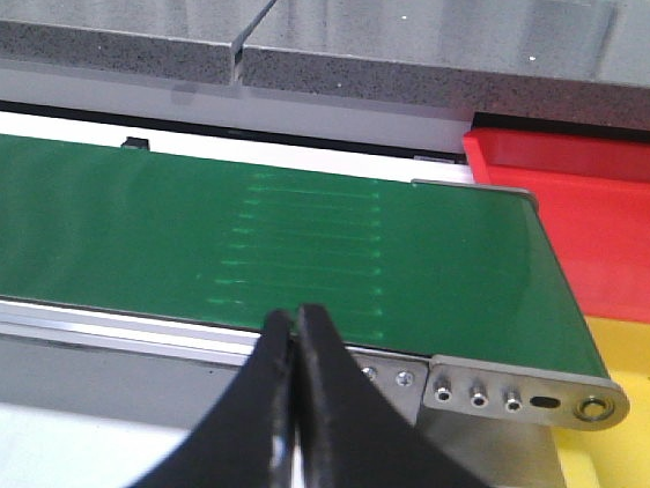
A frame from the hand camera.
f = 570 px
Current distance from fingertips to the yellow plastic tray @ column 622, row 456?
1) 25.0 cm
2) 99.8 cm
3) 50.0 cm
1
